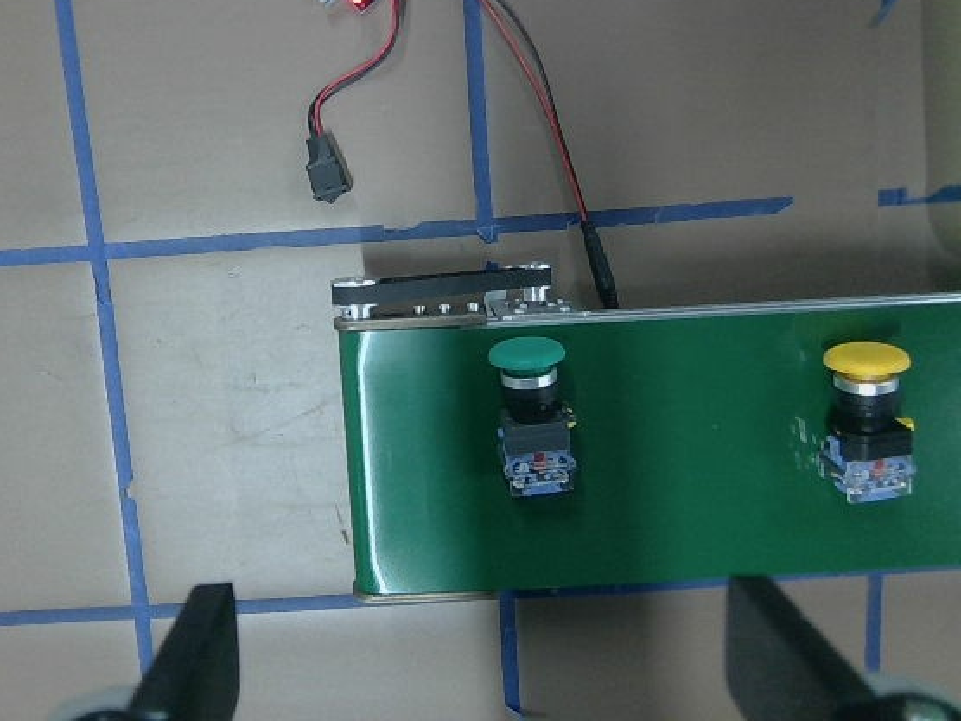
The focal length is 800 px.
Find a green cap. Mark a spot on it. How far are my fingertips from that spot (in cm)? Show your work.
Where the fingertips would meet: at (474, 596), depth: about 16.0 cm
Green cap: at (524, 357), depth: about 41.5 cm
Ahead = object depth - fingertip depth = 41.5 - 16.0 = 25.5 cm
Right of the fingertips: about 4.6 cm
Down from the fingertips: about -3.3 cm
Distance = sqrt(ahead^2 + right^2 + down^2) = sqrt(25.5^2 + 4.6^2 + (-3.3)^2) = 26.1 cm
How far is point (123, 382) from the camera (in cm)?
50.6
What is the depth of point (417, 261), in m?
0.492
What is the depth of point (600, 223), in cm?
48.7
